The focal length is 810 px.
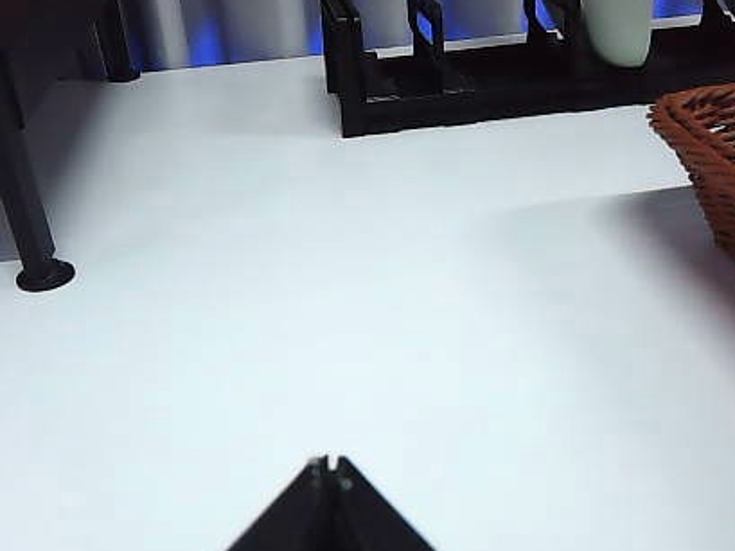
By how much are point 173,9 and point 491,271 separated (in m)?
0.48

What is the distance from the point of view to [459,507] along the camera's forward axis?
10.62 inches

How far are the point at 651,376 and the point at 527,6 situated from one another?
0.43 meters

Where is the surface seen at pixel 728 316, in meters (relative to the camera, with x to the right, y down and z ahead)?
(0.156, 0.018, 0.362)

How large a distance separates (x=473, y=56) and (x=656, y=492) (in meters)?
0.46

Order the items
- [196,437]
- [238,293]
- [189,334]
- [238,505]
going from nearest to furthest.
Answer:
[238,505] < [196,437] < [189,334] < [238,293]

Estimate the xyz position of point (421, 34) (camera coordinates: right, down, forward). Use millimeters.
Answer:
(42, -188, 654)

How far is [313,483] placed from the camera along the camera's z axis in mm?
115

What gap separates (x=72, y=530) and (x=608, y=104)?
479mm

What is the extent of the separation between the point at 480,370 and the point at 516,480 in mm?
65

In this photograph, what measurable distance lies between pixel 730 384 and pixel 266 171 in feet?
1.04

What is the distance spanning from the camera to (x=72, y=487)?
284 mm

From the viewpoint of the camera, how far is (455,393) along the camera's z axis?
1.058 feet

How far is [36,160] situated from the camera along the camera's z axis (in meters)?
0.57

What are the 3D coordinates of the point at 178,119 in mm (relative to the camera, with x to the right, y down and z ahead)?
(-147, -122, 637)

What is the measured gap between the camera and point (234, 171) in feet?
1.76

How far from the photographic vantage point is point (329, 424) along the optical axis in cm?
31.0

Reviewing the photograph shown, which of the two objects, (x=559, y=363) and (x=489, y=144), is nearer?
(x=559, y=363)

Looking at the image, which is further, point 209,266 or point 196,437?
point 209,266

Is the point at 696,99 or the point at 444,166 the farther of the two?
the point at 444,166

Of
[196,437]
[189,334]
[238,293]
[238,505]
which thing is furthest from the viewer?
[238,293]

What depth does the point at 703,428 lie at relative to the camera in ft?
0.98

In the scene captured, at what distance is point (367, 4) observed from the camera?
0.79 meters
